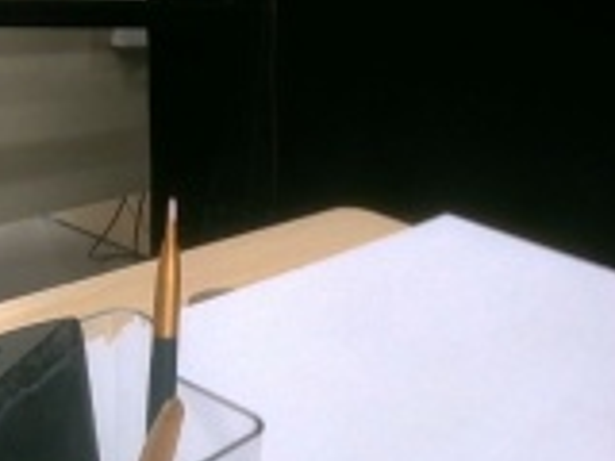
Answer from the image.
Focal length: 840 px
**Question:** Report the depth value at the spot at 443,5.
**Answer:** 147.9 cm, roughly.

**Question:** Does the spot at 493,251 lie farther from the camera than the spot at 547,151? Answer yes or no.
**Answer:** No

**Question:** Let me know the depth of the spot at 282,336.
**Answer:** Somewhere near 48.1 cm.

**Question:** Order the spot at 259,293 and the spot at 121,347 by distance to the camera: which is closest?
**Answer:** The spot at 121,347, I think.

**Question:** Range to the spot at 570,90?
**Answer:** That's 134.3 cm.

